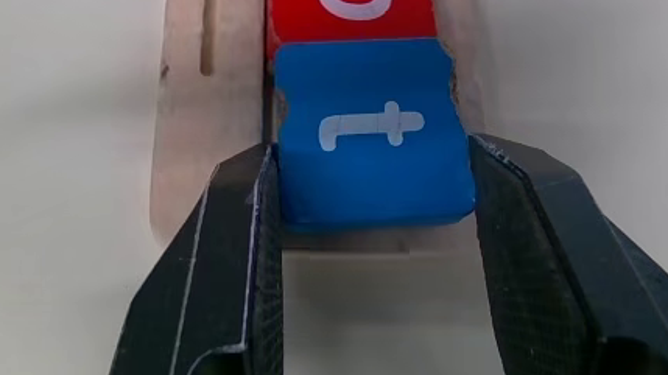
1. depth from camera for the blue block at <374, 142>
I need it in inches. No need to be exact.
4 inches.
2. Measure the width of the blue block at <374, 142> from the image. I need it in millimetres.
29 millimetres.
